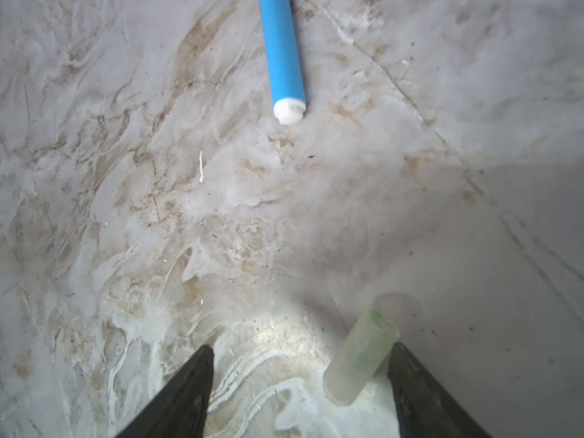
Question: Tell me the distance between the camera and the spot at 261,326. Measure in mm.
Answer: roughly 131 millimeters

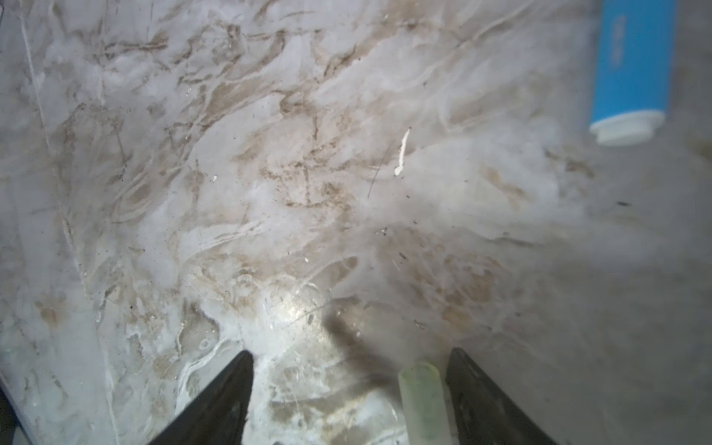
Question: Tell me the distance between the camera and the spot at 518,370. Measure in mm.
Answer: roughly 89 millimeters

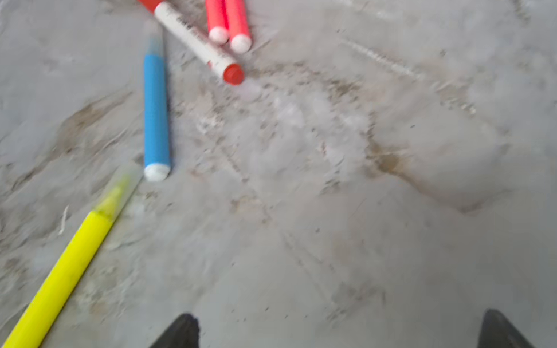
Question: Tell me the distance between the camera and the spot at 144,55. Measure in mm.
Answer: roughly 330 millimeters

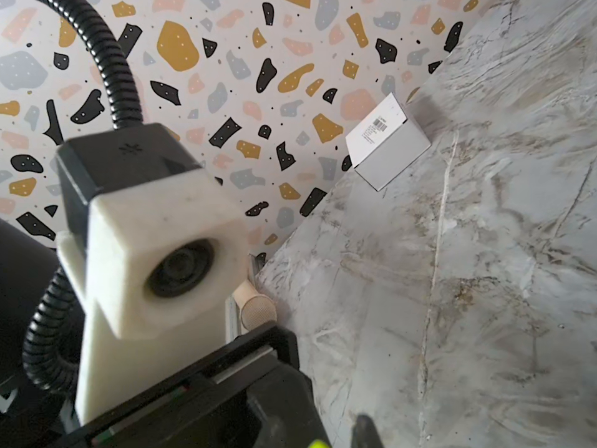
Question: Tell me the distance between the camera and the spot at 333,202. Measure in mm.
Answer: roughly 637 millimeters

